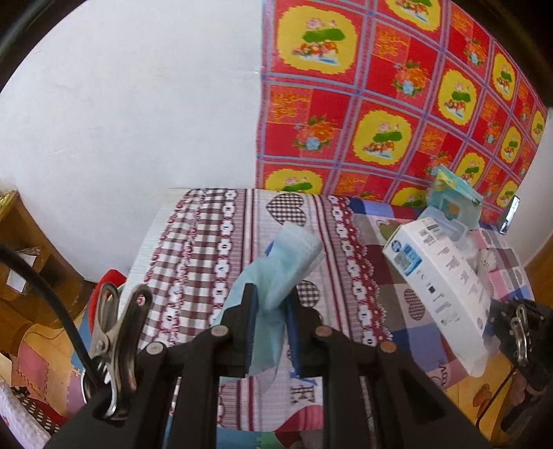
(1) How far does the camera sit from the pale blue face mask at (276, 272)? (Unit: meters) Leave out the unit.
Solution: 0.107
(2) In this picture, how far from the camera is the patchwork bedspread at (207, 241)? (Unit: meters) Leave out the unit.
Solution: 0.336
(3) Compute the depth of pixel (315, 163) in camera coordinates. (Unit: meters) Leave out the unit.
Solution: 0.378
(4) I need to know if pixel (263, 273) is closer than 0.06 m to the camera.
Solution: no
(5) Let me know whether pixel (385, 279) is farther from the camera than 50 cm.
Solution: no
